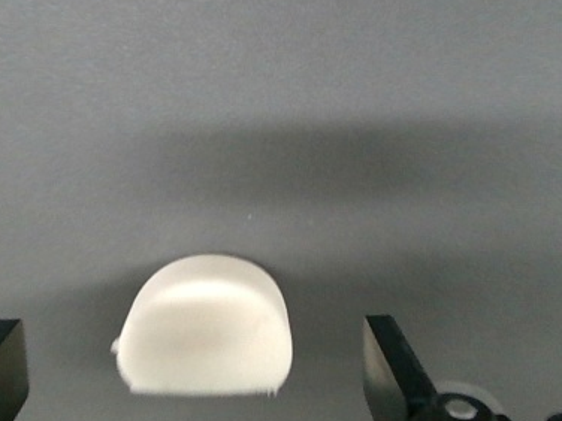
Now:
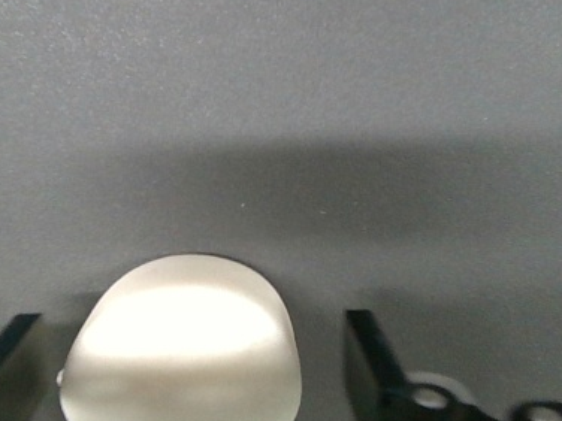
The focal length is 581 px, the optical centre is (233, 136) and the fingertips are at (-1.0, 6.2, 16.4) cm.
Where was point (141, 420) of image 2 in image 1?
[175, 378]
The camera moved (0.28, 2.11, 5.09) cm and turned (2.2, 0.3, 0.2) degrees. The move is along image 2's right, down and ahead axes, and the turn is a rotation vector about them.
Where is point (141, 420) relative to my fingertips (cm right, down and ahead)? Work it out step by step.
Same point in image 1: (175, 378)
Lens distortion: small
Corrected for the turn = (175, 378) rotated by (-2.2, -0.3, -0.2) degrees = (172, 405)
Disparity in x = 172 - 141 = 31 px
Pixels from centre = 172 - 233 = -61 px
Depth = (focal length * move right - pixels from centre * move ahead) / disparity = (581 * 0.28 - (-61) * 5.09) / 31 = (162.68 - (-310.49)) / 31 = 473.17 / 31 = 15.3 cm
Right of the camera = (x - centre x) * depth / focal length = (141 - 233) * 15.3 / 581 = -2.4 cm
Down from the camera = (y - centre y) * depth / focal length = (420 - 136) * 15.3 / 581 = 7.5 cm
From the fingertips = (right, down, depth) - fingertips = (-2.4, 7.5, 15.3) - (-1.0, 6.2, 16.4) = (-1.4, 1.3, -1.1) cm
Between the fingers? maybe
